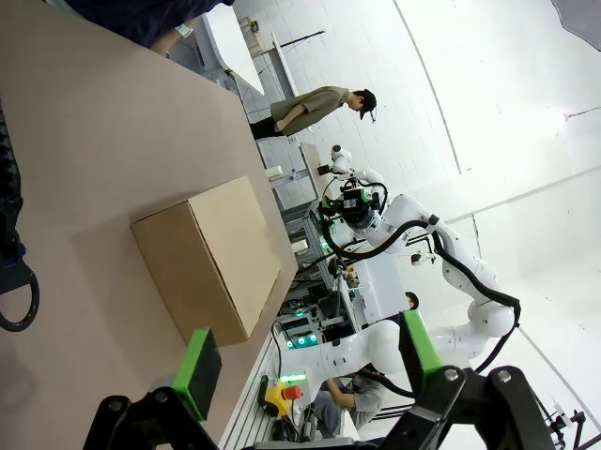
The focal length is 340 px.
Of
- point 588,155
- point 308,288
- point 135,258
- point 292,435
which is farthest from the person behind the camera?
point 588,155

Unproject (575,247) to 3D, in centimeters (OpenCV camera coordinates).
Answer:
(393.6, 24.7, 374.5)

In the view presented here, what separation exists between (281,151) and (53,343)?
3.791 metres

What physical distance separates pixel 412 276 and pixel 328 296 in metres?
1.808

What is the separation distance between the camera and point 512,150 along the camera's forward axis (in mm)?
3704

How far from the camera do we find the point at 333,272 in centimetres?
277.1

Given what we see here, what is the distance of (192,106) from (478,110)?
13.541 feet

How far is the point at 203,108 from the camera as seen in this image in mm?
690

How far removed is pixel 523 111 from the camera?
11.674ft

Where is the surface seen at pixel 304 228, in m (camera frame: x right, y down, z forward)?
(0.028, -0.012, 2.522)

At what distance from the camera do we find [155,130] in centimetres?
47.3

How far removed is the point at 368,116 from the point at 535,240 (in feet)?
9.252

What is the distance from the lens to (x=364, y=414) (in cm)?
226.2

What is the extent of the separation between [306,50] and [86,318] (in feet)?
14.316

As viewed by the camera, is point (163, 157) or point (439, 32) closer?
point (163, 157)

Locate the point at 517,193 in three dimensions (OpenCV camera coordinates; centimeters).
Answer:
(282.5, -47.3, 379.0)

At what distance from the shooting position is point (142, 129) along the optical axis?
0.436 meters

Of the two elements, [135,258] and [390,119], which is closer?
[135,258]

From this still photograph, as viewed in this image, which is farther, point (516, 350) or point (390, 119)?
point (390, 119)

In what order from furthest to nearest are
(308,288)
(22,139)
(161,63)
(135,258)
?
(308,288)
(161,63)
(135,258)
(22,139)

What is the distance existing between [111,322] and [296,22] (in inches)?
178.09

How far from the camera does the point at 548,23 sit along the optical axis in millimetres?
3144

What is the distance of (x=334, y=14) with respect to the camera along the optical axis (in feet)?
12.304
